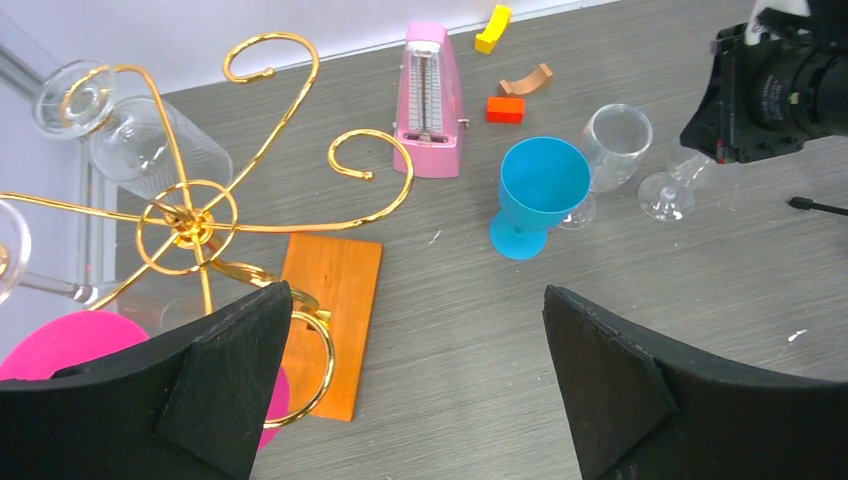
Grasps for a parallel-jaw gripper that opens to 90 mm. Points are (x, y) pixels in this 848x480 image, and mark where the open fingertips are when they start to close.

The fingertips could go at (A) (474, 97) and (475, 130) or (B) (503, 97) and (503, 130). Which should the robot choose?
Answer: B

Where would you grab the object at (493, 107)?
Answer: [[479, 113], [527, 120]]

